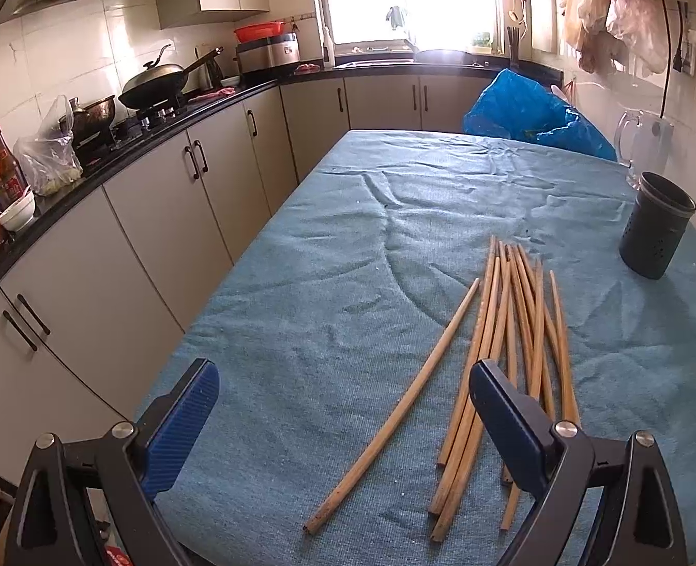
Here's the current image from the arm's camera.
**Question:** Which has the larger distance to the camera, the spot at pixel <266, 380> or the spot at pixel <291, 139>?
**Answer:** spot at pixel <291, 139>

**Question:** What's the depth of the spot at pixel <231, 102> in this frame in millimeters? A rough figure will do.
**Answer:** 1085

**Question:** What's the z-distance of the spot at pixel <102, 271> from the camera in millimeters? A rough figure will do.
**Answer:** 673

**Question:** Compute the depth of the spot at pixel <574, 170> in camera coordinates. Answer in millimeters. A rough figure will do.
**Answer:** 441

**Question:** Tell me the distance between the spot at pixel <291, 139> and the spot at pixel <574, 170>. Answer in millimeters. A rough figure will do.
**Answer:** 1520

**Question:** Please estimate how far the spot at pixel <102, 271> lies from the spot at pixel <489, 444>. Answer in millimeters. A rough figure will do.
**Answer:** 915

